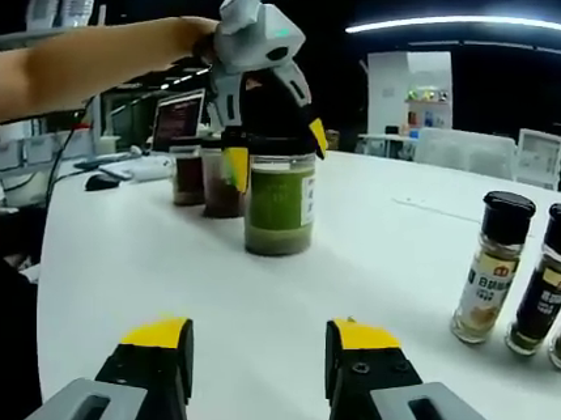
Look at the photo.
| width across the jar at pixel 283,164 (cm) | 7 |
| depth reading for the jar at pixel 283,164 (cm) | 29 |
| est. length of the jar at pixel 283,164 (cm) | 13 |
